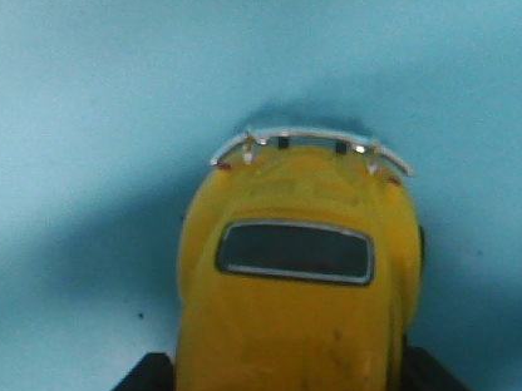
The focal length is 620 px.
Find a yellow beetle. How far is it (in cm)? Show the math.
Location: (300, 248)
Opposite edges: (179, 348), (399, 368)
Span in the image = √((399 − 179)² + (368 − 348)²) = 221 px
Physical span ≈ 3.6 cm
Depth = focal length × physical span / span in the image = 620 × 3.6 / 221 = 10.1 cm
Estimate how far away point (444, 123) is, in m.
0.129
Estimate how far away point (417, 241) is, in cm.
12.1
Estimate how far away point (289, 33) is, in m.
0.129
